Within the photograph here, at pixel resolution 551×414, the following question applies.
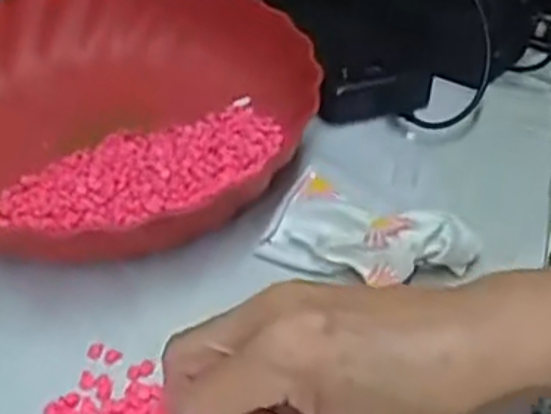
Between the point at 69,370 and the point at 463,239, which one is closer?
the point at 69,370

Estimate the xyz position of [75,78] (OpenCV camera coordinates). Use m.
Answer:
(-0.134, -0.086, 0.563)

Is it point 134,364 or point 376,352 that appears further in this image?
point 134,364

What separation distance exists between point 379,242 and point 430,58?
20.8 cm

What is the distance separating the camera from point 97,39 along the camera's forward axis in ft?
1.882

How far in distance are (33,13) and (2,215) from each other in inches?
7.29

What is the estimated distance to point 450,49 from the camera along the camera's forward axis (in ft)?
1.850

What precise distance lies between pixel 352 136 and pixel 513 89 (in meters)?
0.135

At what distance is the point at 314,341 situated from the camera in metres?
0.298

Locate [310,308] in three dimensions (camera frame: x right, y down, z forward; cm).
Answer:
(1.2, 3.6, 30.6)

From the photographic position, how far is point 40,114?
1.751ft

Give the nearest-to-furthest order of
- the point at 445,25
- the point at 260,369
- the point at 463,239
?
the point at 260,369 → the point at 463,239 → the point at 445,25

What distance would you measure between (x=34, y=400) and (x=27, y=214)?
0.112m

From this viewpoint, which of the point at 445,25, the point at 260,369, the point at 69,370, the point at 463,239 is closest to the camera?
the point at 260,369

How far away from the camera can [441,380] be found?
0.297 meters

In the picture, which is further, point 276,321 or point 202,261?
point 202,261

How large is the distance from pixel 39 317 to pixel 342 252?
0.149 m

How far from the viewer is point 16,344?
0.392 metres

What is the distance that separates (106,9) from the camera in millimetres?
572

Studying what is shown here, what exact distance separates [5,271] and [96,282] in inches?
1.86

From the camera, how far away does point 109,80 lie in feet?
1.862

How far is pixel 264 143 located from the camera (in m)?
0.492

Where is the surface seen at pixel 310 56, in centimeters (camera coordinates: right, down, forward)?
(2.0, -8.7, 48.7)
